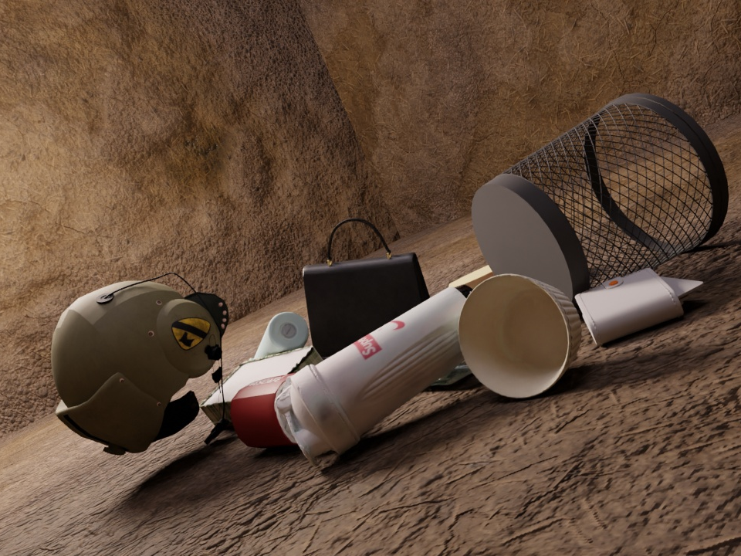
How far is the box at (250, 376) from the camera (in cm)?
105.3
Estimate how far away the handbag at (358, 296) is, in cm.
102.3
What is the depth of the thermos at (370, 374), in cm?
73.3
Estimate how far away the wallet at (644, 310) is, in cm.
73.4
